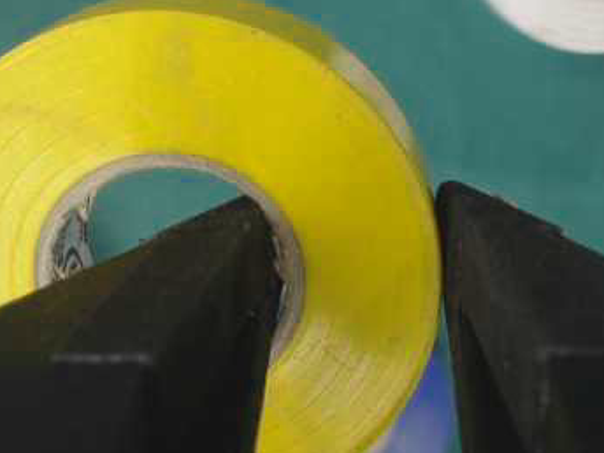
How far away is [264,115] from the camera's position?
5.38 inches

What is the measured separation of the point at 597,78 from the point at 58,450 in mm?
289

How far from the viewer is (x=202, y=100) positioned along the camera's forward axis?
0.137 meters

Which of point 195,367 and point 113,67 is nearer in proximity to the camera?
point 195,367

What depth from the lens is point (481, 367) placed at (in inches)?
5.01

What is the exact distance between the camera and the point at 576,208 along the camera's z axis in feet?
1.166

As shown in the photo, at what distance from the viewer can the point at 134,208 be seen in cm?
35.2

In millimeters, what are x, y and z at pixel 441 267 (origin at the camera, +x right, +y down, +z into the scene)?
(17, 5, 142)

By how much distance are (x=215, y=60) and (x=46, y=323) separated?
1.88 inches

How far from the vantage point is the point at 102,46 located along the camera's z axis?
137 millimetres

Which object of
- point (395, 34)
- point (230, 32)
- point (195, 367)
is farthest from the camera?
point (395, 34)

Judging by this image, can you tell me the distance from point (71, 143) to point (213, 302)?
0.126 ft

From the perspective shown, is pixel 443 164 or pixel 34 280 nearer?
pixel 34 280

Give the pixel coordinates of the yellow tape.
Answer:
[195,209]

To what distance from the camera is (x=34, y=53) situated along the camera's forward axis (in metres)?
0.139

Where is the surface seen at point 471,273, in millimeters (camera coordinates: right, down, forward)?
(19, 5, 125)

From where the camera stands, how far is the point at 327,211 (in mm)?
140

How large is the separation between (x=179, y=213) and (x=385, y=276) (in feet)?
0.714
